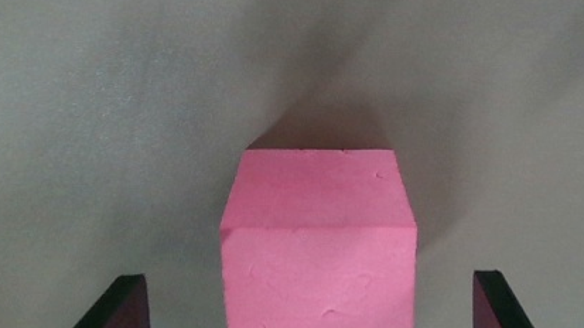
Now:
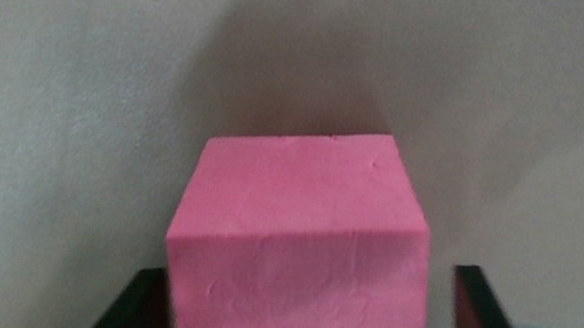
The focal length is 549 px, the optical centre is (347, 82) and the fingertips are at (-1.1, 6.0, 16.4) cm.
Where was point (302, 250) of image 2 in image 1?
[320, 241]
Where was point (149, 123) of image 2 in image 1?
[196, 136]
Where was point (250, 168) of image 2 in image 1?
[280, 176]
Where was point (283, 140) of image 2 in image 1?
[304, 153]
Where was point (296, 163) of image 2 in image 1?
[315, 172]
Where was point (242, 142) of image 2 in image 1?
[272, 153]
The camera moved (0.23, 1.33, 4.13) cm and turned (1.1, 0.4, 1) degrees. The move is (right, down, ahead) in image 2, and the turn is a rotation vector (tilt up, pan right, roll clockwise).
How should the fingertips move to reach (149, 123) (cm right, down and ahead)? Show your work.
Same point in image 1: (196, 136)
Lens distortion: small
Without the rotation = (196, 136) rotated by (-1.1, -0.4, -1) degrees = (193, 149)
Disparity in x = 193 - 149 = 44 px
Pixels from centre = 193 - 347 = -154 px
Depth = (focal length * move right - pixels from centre * move ahead) / disparity = (549 * 0.23 - (-154) * 4.13) / 44 = (126.27 - (-636.02)) / 44 = 762.29 / 44 = 17.3 cm
Right of the camera = (x - centre x) * depth / focal length = (149 - 347) * 17.3 / 549 = -6.2 cm
Down from the camera = (y - centre y) * depth / focal length = (123 - 82) * 17.3 / 549 = 1.3 cm
From the fingertips = (right, down, depth) - fingertips = (-6.2, 1.3, 17.3) - (-1.1, 6.0, 16.4) = (-5.1, -4.7, 0.9) cm
Between the fingers? no
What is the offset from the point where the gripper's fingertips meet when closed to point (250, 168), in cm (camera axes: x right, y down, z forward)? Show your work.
Same point in image 1: (280, 176)
Lens distortion: small
Without the rotation = (280, 176) rotated by (-1.1, -0.4, -1) degrees = (278, 188)
Disparity in x = 278 - 250 = 28 px
Pixels from centre = 278 - 347 = -69 px
Depth = (focal length * move right - pixels from centre * move ahead) / disparity = (549 * 0.23 - (-69) * 4.13) / 28 = (126.27 - (-284.97)) / 28 = 411.24 / 28 = 14.7 cm
Right of the camera = (x - centre x) * depth / focal length = (250 - 347) * 14.7 / 549 = -2.6 cm
Down from the camera = (y - centre y) * depth / focal length = (168 - 82) * 14.7 / 549 = 2.3 cm
From the fingertips = (right, down, depth) - fingertips = (-2.6, 2.3, 14.7) - (-1.1, 6.0, 16.4) = (-1.5, -3.7, -1.7) cm
Between the fingers? no
